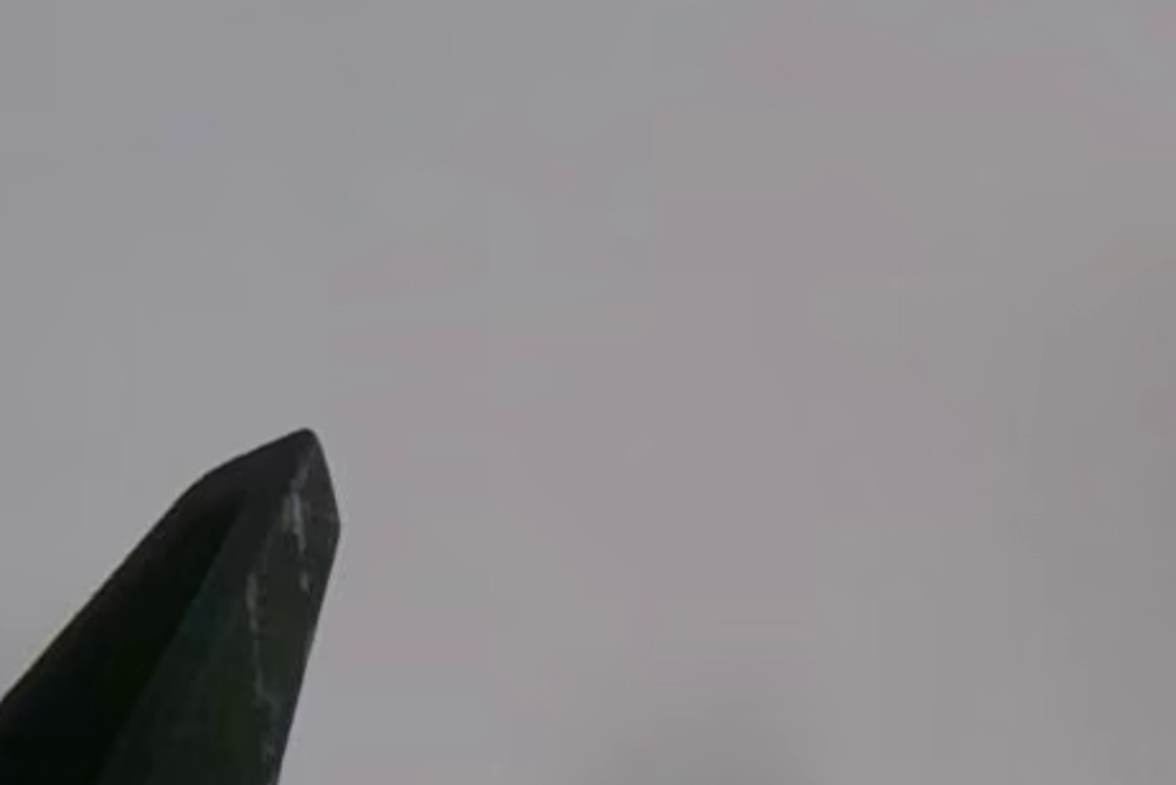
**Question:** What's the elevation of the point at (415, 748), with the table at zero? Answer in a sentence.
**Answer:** Its height is 0.0 centimeters.

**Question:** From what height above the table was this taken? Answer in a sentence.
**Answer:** It's 26.6 centimeters up.

